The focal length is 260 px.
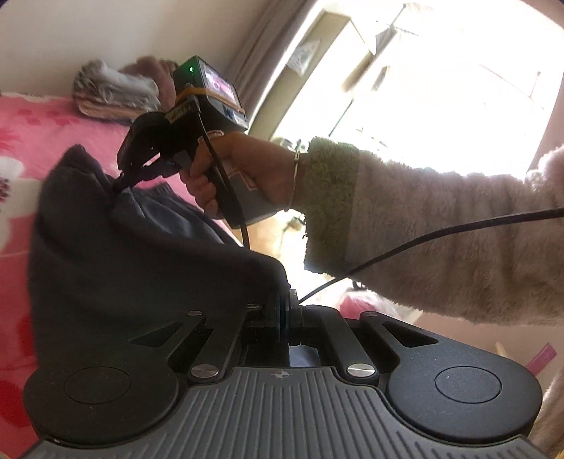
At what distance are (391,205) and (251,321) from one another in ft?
0.545

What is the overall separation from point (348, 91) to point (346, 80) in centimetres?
15.6

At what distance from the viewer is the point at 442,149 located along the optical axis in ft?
9.147

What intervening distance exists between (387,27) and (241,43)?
5.496ft

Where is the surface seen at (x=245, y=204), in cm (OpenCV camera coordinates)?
(-3.6, -2.2, 22.2)

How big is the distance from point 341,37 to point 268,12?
775 mm

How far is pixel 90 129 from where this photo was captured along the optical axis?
1.434 ft

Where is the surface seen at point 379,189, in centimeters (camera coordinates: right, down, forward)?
(7.8, -3.5, 21.5)

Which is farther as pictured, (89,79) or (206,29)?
(206,29)

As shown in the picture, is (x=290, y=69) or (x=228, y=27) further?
(x=290, y=69)

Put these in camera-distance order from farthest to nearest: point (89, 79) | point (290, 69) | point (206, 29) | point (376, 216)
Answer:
1. point (290, 69)
2. point (206, 29)
3. point (89, 79)
4. point (376, 216)

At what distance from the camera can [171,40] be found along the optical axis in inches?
46.11

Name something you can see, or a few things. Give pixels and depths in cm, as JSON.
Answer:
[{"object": "fluffy sleeve", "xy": [423, 230], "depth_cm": 20.9}]

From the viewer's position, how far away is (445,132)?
271.4 cm

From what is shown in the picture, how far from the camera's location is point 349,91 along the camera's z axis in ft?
7.976

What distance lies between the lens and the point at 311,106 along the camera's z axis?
7.345 ft

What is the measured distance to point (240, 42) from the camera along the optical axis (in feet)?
4.881

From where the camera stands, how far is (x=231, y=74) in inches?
57.87
